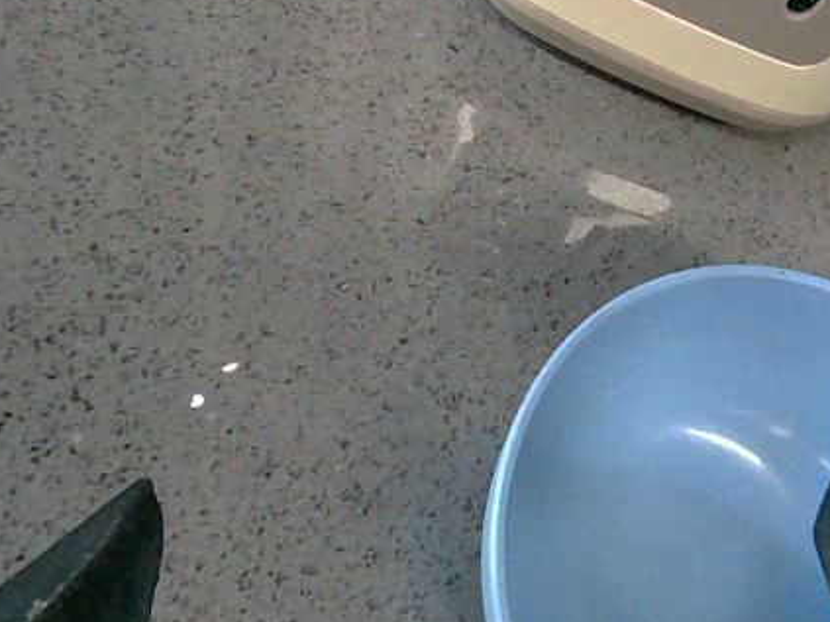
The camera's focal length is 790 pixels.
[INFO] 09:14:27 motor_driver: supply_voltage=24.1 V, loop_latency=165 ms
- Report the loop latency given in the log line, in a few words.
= 165 ms
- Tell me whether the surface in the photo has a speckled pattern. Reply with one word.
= Yes
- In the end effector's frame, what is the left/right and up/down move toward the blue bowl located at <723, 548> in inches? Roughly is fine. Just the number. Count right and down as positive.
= [+3, +3]
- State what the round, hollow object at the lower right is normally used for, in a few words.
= Holding food
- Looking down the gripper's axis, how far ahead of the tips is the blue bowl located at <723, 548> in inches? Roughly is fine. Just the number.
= 3
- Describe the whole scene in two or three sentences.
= A shiny light blue bowl sits on a grey speckled surface, partly cut off at the right side of the view. Part of a beige object with a rounded corner is visible at the top right, and there are a few pale marks on the surface. Dark parts, likely the gripper's fingers, show at the lower left and right edges.
